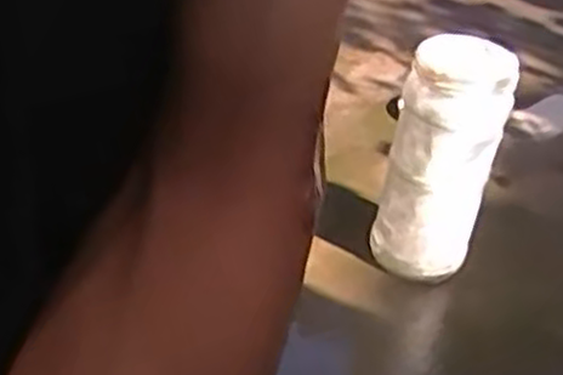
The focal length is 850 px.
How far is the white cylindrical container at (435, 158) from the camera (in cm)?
66.0
